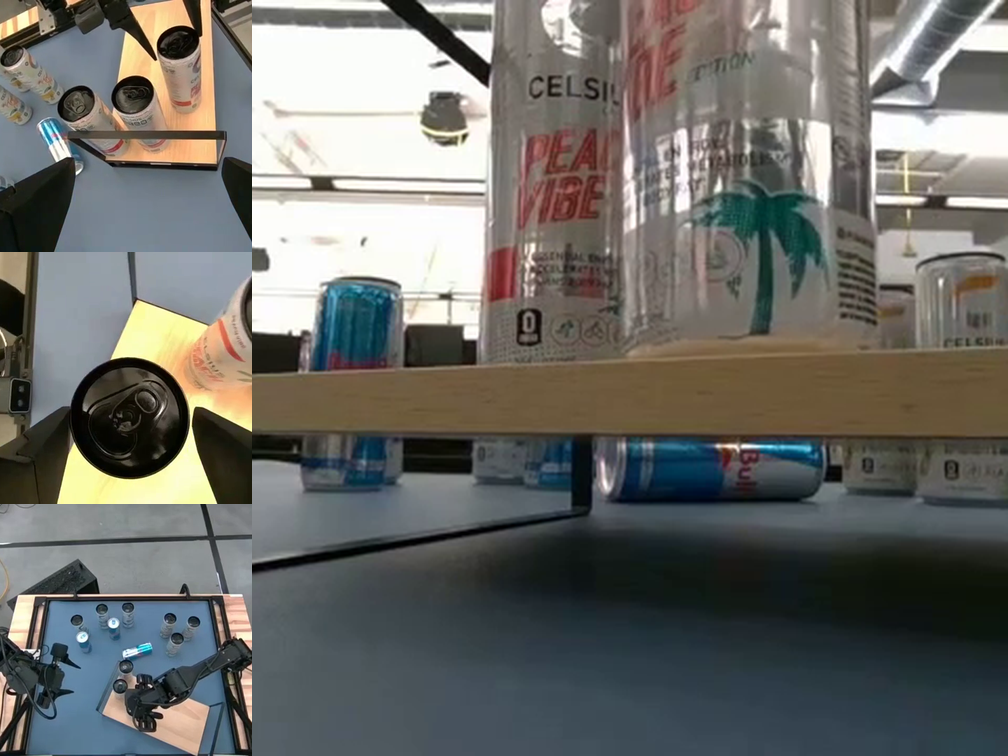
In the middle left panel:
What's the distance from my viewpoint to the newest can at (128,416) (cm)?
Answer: 11 cm
